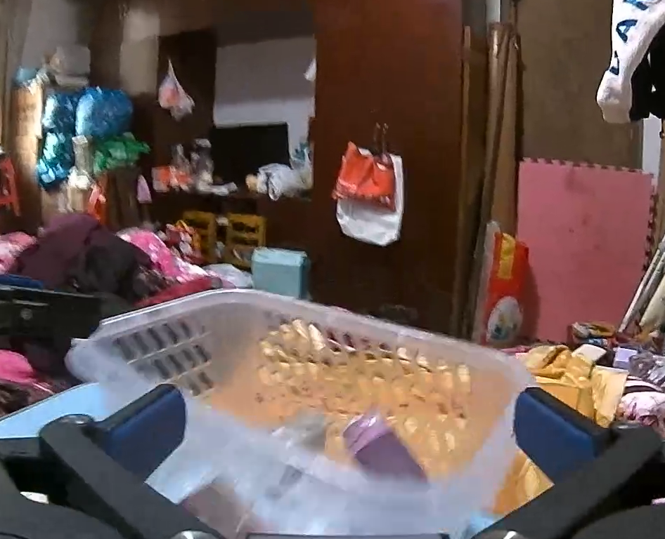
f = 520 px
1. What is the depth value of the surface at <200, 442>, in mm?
Estimated at 255 millimetres.
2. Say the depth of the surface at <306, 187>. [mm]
Around 2840 millimetres.
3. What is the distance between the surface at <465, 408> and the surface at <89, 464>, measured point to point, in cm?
Roughly 32.0 centimetres in a straight line.
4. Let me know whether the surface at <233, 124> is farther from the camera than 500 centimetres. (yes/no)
No
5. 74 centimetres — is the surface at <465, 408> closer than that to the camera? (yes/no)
Yes
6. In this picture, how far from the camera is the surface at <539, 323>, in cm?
Close to 264.7 centimetres.
